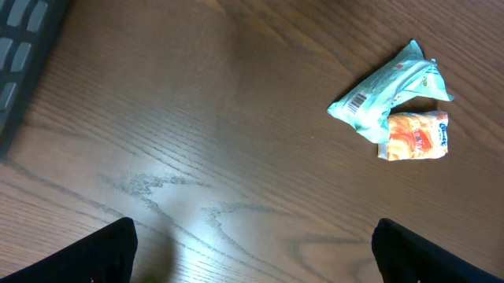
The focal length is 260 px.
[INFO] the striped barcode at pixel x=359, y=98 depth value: 27.8 centimeters
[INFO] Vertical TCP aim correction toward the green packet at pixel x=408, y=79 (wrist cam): up
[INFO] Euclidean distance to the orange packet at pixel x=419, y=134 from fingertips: 27.5 centimeters
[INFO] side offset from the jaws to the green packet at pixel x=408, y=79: 15.9 centimeters right
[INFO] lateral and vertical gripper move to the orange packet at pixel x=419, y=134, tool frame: 18.9 centimeters right, then 4.7 centimeters down
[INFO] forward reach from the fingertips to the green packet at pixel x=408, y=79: 19.3 centimeters
